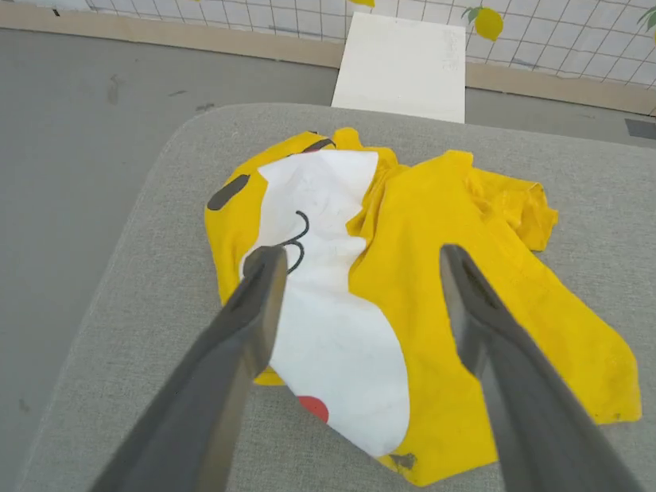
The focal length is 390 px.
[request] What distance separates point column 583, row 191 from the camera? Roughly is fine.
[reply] 12 inches
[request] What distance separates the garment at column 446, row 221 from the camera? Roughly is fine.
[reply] 9 inches
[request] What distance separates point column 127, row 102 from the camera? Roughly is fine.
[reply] 33 inches
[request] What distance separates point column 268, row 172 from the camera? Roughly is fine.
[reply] 10 inches
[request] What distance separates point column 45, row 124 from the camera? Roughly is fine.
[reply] 33 inches
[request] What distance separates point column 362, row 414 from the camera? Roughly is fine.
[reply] 8 inches
